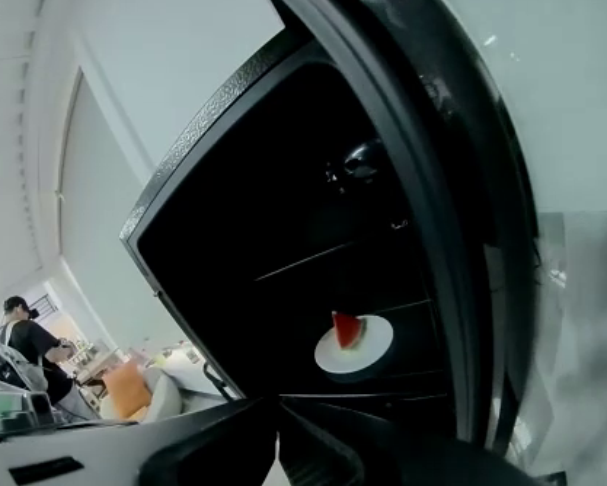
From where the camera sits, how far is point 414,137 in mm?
108

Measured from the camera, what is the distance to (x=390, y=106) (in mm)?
108

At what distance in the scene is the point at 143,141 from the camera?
0.726m

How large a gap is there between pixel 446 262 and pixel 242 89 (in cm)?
19.1

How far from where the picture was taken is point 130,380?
1.259 metres

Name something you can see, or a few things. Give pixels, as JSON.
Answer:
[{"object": "person", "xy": [35, 345]}, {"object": "plate", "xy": [358, 352]}]

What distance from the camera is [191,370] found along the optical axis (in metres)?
1.210

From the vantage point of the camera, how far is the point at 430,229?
135 millimetres

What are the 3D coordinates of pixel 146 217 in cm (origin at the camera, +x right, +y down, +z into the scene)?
(-19.8, -4.1, 24.5)

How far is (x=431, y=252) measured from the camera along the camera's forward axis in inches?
5.30

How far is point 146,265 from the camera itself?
0.285 meters

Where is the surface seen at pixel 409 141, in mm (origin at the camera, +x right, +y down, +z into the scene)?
(55, -54, 110)

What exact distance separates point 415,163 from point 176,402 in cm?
203.1
